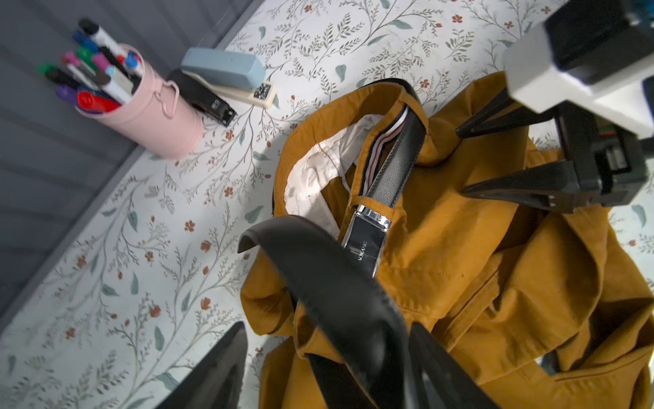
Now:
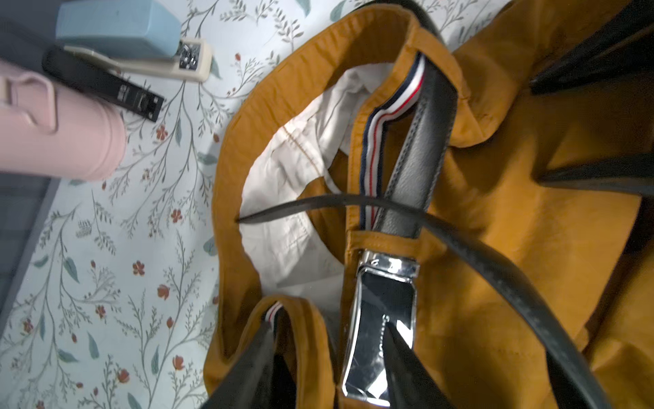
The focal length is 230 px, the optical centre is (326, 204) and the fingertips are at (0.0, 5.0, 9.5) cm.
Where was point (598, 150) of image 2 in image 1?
[493, 176]
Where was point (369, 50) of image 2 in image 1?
[378, 106]
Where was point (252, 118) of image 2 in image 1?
[303, 134]
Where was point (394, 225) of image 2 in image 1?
[380, 196]
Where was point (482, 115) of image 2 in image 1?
[439, 146]
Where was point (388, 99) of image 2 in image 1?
[386, 126]
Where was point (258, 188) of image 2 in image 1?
[296, 179]
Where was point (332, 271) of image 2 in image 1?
[334, 230]
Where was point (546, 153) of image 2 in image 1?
[466, 175]
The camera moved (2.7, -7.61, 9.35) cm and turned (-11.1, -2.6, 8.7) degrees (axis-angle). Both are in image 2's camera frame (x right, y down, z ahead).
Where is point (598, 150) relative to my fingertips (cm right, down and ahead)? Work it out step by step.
Same point in image 1: (493, 176)
Lens distortion: small
Corrected for the turn = (493, 176) rotated by (11.1, 2.6, -8.7) degrees = (509, 99)
Parallax in x = 509 - 598 = -89 px
Pixels from centre = 509 - 326 = 183 px
Depth = (focal length · move right - pixels from centre · move ahead) / parallax = (230 · 2.7 - 183 · 9.35) / (-89) = (621 - 1711.05) / (-89) = -1090.05 / (-89) = 12.2 cm
Right of the camera ≈ 14.5 cm
Down from the camera ≈ -2.7 cm
From the fingertips = (right, down, depth) - fingertips = (14.5, -2.7, 12.2) - (0.0, 5.0, 9.5) = (14.5, -7.7, 2.7) cm
Between the fingers? no
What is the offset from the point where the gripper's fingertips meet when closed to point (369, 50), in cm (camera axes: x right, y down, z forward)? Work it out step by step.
Same point in image 1: (378, 106)
Lens distortion: small, but non-square pixels can throw off triangulation
Depth ≈ 18.5 cm
Right of the camera ≈ 3.4 cm
Down from the camera ≈ -11.6 cm
From the fingertips = (right, down, depth) - fingertips = (3.4, -11.6, 18.5) - (0.0, 5.0, 9.5) = (3.4, -16.6, 9.0) cm
Between the fingers? no
